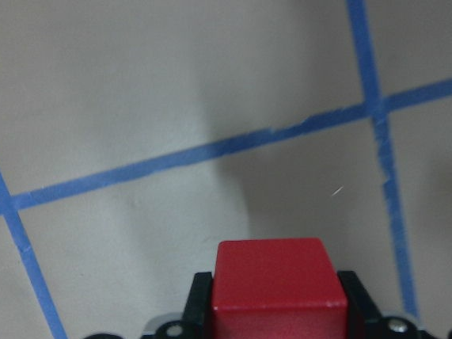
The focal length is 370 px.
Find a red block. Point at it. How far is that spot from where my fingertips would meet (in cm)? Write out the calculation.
Where the fingertips would meet: pixel (273, 291), depth ≈ 16.0 cm
Red block: pixel (279, 299), depth ≈ 13.2 cm
Ahead = object depth - fingertip depth = 13.2 - 16.0 = -2.8 cm
Right of the fingertips ≈ 0.0 cm
Down from the fingertips ≈ -0.7 cm
Total distance = √(ahead² + right² + down²) = √((-2.8)² + 0.0² + (-0.7)²) = 2.9 cm
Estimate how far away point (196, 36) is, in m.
0.209
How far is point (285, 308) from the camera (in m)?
0.130
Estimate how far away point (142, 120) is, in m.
0.221
